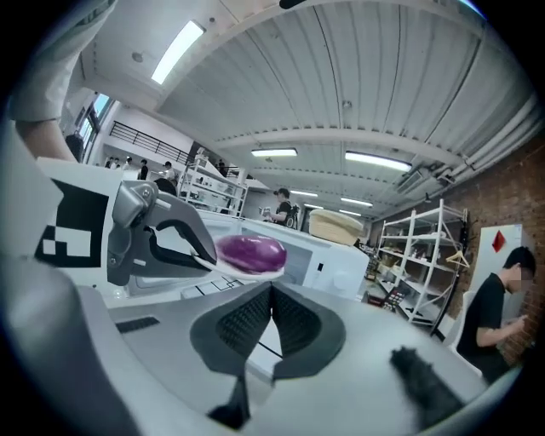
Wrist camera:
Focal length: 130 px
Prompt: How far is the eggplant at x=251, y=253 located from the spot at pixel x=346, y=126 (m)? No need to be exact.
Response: It's about 2.6 m.

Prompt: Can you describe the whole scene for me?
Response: A wide-angle camera looks out over a white work surface, with dark gripper fingers in the foreground and a shiny purple object near another gripper-like device on the left. Behind them is a large room with white shelving, long ceiling lights and a brick wall. A person in a black cap and dark shirt sits on the right, and other people are visible in the background.

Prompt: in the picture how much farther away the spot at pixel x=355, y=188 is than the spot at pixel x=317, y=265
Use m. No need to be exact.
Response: Depth difference is 3.3 m.

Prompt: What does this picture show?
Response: It shows a fisheye view of a workshop-like room, with dark gripper fingers over a white work surface and a glossy purple object just beyond them.

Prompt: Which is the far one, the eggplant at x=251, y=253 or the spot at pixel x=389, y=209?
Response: The more distant is the spot at pixel x=389, y=209.

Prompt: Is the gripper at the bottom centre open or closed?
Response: Closed, or nearly so

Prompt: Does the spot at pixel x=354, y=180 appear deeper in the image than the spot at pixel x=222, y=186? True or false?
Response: False

